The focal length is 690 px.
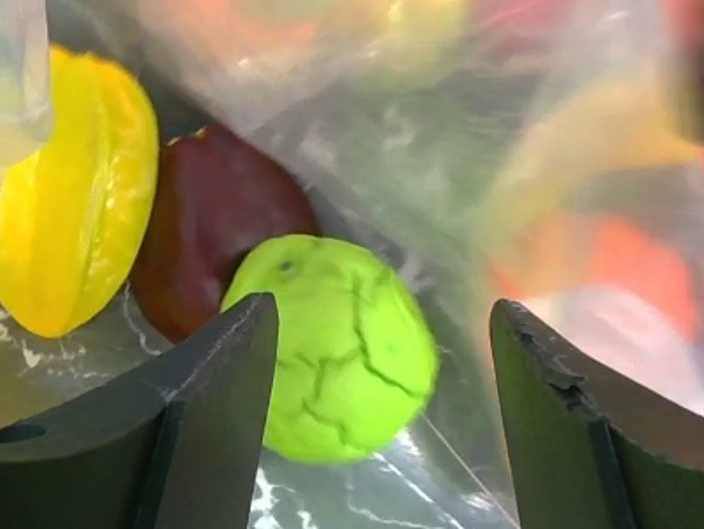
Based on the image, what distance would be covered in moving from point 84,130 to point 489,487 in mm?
244

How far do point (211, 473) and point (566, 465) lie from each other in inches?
1.96

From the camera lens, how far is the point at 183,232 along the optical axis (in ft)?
0.81

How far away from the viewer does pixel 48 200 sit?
23.2 cm

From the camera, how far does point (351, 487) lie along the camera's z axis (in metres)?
0.32

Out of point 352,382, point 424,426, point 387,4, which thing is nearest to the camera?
point 352,382

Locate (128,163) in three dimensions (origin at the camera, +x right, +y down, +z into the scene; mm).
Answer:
(-76, -35, 236)

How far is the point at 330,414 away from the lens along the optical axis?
0.20 meters

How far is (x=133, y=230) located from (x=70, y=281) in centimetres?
2.7

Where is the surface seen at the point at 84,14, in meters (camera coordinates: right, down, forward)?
(-0.120, -0.112, 0.308)

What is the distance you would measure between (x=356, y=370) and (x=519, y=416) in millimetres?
89

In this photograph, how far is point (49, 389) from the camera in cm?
29.6

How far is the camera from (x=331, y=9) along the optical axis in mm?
271

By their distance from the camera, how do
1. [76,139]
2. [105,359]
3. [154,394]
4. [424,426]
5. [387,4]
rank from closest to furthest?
[154,394]
[76,139]
[387,4]
[105,359]
[424,426]

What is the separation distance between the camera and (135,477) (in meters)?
0.08

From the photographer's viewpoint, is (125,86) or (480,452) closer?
(125,86)

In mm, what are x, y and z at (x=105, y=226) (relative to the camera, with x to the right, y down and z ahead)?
(-83, -13, 235)

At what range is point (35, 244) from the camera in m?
0.23

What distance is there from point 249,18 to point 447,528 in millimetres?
248

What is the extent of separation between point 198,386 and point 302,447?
12.1cm

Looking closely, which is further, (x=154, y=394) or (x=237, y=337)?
(x=237, y=337)

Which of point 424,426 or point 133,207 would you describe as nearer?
point 133,207

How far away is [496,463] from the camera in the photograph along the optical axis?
0.34 m
